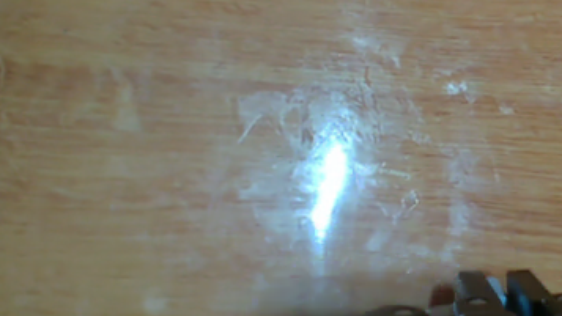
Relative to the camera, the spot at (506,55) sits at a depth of 0.280 meters.
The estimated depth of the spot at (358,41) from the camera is 0.285 meters.
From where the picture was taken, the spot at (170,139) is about 0.284 meters away.
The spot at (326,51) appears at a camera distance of 0.285 meters.
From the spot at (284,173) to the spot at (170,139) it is 0.046 meters.
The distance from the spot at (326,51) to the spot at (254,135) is 0.045 meters.
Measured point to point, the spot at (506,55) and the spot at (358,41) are 0.061 meters apart.
